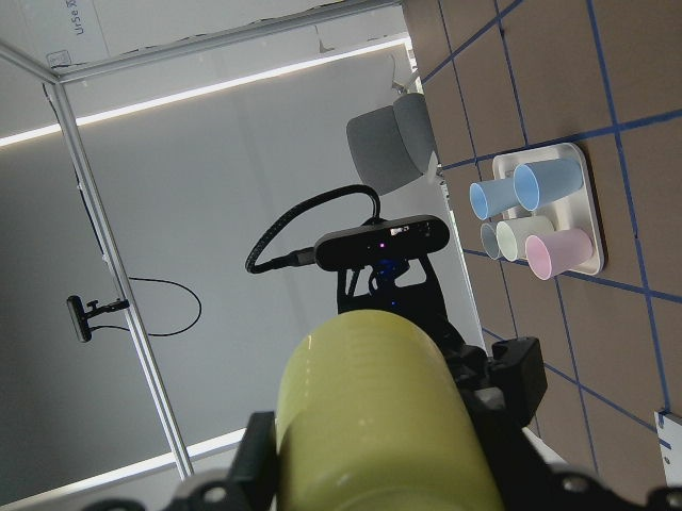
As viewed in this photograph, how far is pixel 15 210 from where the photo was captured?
2.183 m

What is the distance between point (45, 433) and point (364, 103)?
2156 millimetres

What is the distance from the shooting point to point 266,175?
2202 mm

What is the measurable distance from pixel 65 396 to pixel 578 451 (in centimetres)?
222.5

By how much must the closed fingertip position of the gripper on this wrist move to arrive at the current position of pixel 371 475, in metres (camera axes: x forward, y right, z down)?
(-0.057, -0.006, -0.012)

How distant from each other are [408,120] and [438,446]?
201.9 centimetres

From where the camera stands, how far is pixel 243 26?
4.278 ft

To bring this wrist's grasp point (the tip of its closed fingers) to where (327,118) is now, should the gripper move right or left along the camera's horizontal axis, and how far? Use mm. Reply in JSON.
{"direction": "left", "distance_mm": 80}

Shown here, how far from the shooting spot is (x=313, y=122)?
2184 millimetres

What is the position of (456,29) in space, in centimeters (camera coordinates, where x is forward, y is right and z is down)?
(106.4, 24.4, -48.7)

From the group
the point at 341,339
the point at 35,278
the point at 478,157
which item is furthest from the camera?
the point at 35,278

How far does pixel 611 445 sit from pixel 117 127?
2109 millimetres

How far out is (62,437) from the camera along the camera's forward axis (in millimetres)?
2360

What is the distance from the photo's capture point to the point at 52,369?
2.307 m

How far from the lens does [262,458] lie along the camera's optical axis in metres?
0.116

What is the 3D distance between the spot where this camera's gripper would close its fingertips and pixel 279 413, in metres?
0.036

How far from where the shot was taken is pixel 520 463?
0.386ft

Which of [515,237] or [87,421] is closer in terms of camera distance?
[515,237]

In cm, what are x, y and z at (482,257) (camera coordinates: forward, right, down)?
(129.1, 36.2, 0.4)

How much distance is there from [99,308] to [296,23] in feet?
3.005

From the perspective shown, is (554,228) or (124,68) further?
(124,68)

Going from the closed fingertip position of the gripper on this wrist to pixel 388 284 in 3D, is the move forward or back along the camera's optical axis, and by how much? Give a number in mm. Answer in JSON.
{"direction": "forward", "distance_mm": 157}

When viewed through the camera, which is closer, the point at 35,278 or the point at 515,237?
the point at 515,237

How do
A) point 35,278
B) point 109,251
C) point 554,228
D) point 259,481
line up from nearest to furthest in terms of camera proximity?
point 259,481 → point 554,228 → point 109,251 → point 35,278

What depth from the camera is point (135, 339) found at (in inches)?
51.27

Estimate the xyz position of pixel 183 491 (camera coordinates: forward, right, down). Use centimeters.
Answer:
(10.8, -3.5, 5.1)

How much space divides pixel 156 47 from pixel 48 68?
0.262 meters
